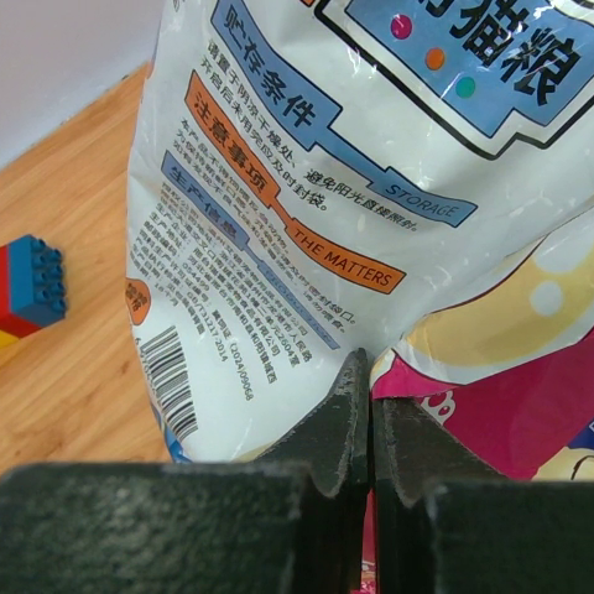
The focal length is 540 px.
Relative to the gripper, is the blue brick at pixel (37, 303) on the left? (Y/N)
Y
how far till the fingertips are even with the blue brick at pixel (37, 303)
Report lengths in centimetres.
15.7 cm
